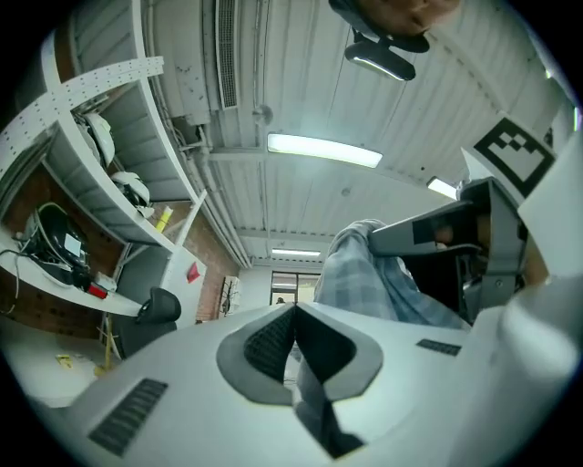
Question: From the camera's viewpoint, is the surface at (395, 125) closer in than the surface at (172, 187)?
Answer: no

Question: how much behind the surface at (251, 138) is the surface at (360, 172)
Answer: About 33.6 centimeters.

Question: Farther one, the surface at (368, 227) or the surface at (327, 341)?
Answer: Looks like the surface at (368, 227).

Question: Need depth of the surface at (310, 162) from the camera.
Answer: About 170.4 centimeters from the camera.

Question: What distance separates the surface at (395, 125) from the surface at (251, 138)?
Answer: The distance is about 174.2 centimeters.

